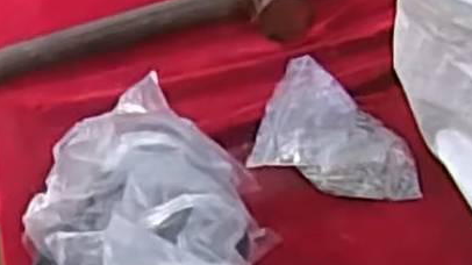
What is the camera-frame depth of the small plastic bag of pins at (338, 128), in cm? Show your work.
Edge pixels: (254, 140), (422, 195)
Actual span parallel to the image plane ≈ 13.5 cm
Span in the image = sqrt((422 - 254)^2 + (195 - 140)^2) = 177 px
Focal length ≈ 900 px
Distance = focal length * actual span / span in the image = 900 * 13.5 / 177 = 68.6 cm
